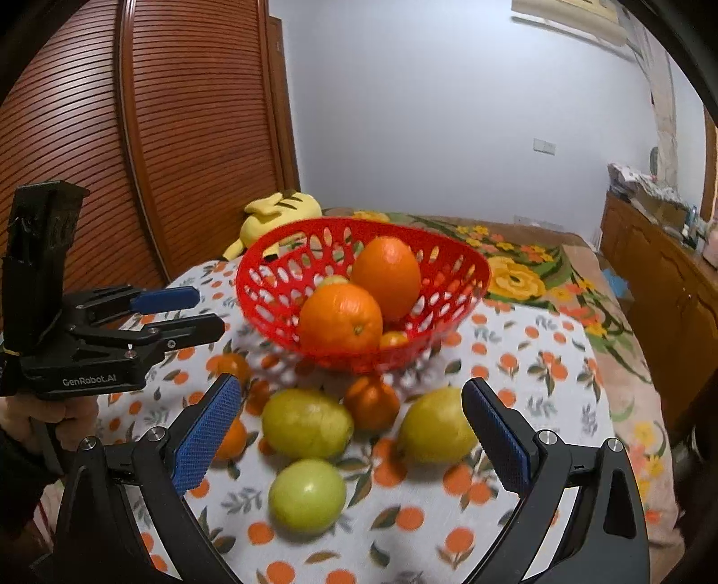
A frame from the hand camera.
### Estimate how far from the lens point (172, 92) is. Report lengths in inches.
Point (172, 92) appears at a camera distance of 22.6 inches.

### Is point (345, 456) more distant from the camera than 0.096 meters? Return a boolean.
true

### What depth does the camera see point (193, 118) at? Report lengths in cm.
Point (193, 118) is at a depth of 69.7 centimeters.

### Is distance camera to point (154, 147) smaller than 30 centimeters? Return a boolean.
false

